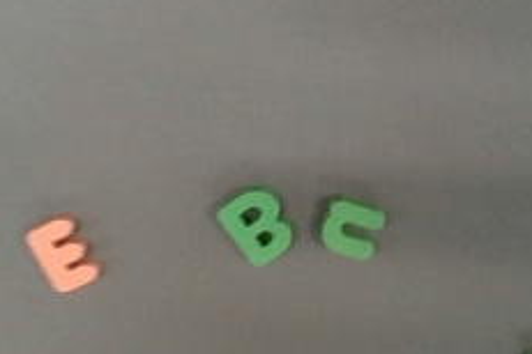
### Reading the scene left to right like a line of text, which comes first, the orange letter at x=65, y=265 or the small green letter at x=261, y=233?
The orange letter

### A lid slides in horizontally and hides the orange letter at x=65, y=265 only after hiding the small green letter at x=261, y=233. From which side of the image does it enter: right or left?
Right

